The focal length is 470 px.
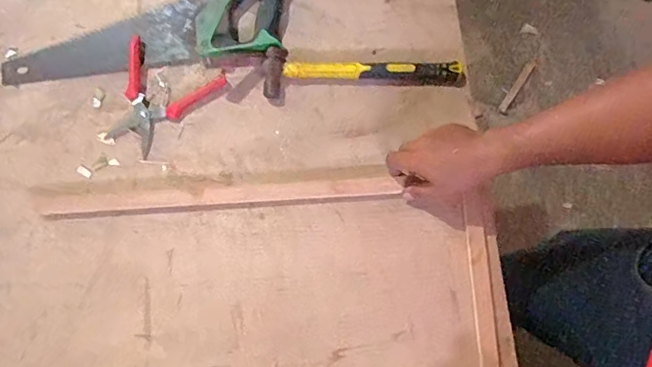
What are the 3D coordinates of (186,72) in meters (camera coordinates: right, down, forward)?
(-0.209, -0.167, 0.727)

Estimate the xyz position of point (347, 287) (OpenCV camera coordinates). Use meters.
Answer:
(0.030, 0.142, 0.641)

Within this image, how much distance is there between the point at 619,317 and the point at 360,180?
1.195 feet

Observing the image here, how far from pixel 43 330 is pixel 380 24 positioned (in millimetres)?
636

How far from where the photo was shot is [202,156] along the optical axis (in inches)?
27.23

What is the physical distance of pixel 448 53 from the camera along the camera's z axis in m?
0.704

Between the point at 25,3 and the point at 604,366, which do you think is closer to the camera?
the point at 604,366

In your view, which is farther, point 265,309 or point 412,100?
point 412,100

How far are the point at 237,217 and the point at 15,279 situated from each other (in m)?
0.306

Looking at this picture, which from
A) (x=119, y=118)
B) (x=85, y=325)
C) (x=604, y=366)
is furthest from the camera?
(x=119, y=118)

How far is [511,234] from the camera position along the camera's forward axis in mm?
1417

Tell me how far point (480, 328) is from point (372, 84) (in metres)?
0.372

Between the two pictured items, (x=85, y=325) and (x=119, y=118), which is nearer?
(x=85, y=325)

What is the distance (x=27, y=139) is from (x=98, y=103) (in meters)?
0.106

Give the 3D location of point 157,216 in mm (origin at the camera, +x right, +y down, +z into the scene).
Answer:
(-234, 47, 671)

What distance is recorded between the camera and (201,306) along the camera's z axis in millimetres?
632

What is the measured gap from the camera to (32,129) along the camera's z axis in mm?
702

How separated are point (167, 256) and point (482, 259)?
42.7 cm

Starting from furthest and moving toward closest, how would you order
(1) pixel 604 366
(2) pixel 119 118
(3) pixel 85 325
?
(2) pixel 119 118 → (3) pixel 85 325 → (1) pixel 604 366

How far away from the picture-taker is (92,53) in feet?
2.421

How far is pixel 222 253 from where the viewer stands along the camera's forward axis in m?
0.653

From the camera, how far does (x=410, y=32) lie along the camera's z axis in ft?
2.343

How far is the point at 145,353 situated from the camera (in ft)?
2.035
